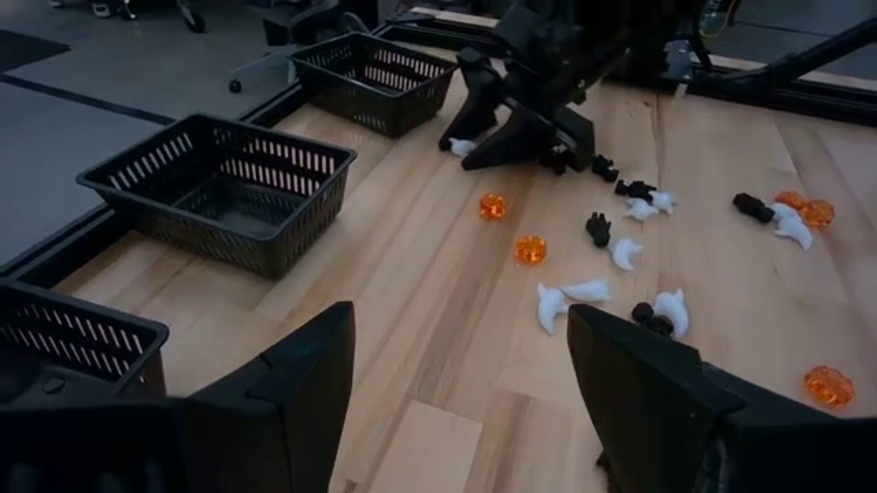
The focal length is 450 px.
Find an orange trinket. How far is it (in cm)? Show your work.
Location: (829, 385)
Endpoints: (819, 400), (839, 372)
Size in pixels = sqrt((839 - 819)**2 + (400 - 372)**2) = 34 px
True size ~ 2.1 cm
Distance from the camera = focal length * true size / size in pixels = 450 * 2.1 / 34 = 27.8 cm
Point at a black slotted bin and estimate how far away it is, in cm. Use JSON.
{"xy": [226, 186], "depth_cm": 38.0}
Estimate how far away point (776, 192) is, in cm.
42.1
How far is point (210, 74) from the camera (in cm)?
253.1
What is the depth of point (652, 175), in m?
0.433
